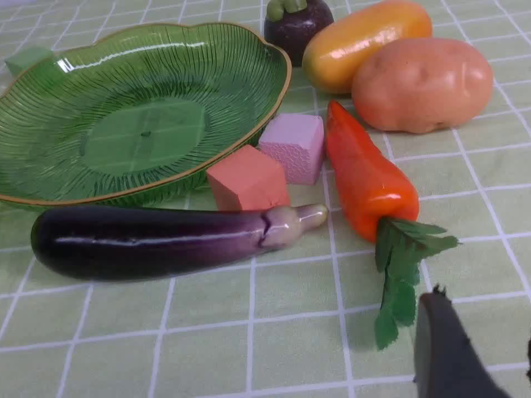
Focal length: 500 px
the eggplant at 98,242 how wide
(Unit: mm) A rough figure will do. 37 millimetres
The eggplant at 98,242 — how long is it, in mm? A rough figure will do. 146 millimetres
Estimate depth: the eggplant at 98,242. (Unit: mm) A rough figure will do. 274 millimetres
